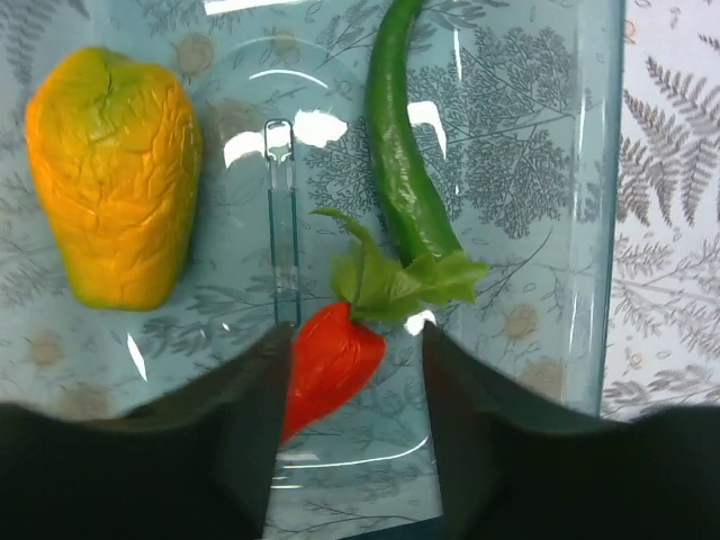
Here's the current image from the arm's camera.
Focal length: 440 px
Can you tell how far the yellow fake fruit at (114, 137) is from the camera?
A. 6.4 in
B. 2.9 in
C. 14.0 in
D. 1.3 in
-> A. 6.4 in
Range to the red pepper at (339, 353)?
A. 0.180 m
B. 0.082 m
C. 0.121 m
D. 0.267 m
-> A. 0.180 m
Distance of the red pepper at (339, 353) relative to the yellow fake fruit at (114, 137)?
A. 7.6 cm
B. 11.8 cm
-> B. 11.8 cm
